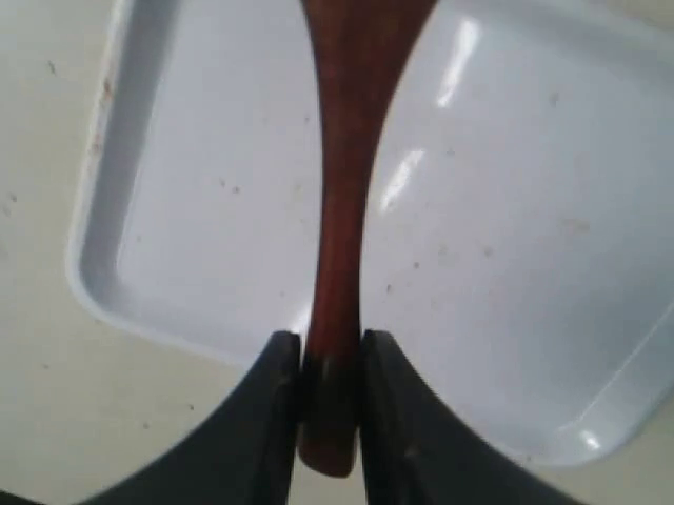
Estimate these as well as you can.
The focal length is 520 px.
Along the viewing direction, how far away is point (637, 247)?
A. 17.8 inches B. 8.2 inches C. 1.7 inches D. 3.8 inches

B

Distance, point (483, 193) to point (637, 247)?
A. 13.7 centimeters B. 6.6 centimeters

B

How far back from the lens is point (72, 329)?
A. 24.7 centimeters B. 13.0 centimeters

A

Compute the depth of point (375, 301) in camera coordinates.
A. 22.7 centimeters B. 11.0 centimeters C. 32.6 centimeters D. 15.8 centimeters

A

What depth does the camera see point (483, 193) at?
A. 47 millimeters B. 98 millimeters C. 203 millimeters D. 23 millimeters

C

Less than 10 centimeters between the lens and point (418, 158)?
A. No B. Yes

A

